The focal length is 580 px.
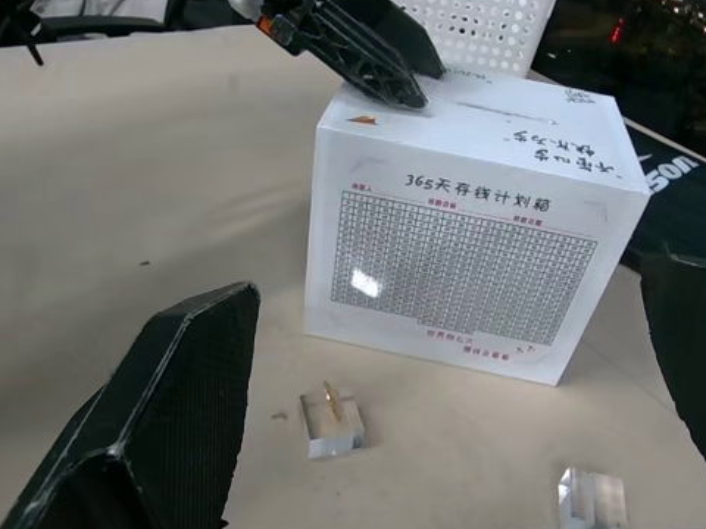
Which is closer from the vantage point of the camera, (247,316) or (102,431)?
(102,431)

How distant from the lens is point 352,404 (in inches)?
12.64

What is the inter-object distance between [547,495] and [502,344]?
0.087 meters

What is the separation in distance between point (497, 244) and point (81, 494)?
265 millimetres

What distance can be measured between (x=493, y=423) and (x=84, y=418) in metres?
0.302

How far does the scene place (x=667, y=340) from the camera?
0.289 ft

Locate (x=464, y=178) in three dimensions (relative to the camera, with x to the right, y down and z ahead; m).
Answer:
(0.056, -0.043, 0.285)

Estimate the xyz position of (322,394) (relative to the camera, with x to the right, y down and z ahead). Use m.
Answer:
(-0.016, 0.073, 0.327)

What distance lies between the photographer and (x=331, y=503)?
283 mm

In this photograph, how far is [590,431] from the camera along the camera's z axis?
34.1 cm

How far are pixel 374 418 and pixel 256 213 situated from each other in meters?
0.191

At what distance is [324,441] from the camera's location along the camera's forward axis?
29.7 centimetres

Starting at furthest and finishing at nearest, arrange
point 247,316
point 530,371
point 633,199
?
point 530,371, point 633,199, point 247,316

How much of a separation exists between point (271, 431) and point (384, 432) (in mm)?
62

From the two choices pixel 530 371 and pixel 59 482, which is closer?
pixel 59 482

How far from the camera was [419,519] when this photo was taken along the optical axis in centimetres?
28.2

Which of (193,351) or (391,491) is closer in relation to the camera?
(193,351)

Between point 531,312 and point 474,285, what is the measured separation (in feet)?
0.124

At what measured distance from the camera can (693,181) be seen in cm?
55.1

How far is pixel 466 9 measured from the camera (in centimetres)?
62.8

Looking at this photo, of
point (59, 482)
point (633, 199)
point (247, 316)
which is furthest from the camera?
point (633, 199)

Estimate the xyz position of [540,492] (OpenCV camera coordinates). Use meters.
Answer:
(0.101, 0.123, 0.303)

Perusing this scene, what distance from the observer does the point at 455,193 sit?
290mm
